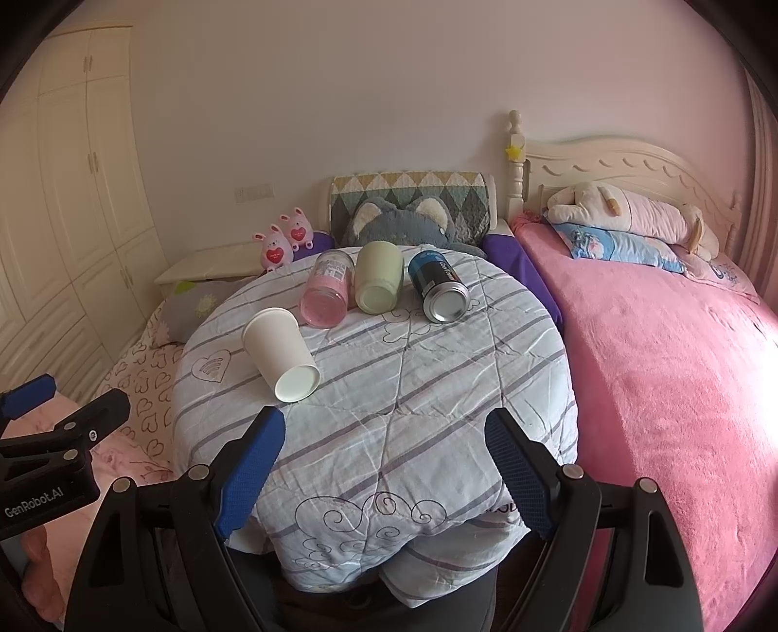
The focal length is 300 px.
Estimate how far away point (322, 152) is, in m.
1.238
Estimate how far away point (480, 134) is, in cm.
106.3
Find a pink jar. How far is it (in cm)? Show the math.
Pixel: (328, 289)
Edges: (306, 282), (350, 295)
Size in pixels = √((350 − 306)² + (295 − 282)²) = 46 px
Actual size ≈ 6.3 cm
Depth = focal length × actual size / size in pixels = 300 × 6.3 / 46 = 41.1 cm
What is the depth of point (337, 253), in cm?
47.3
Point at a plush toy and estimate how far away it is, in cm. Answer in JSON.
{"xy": [627, 212], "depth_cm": 86.3}
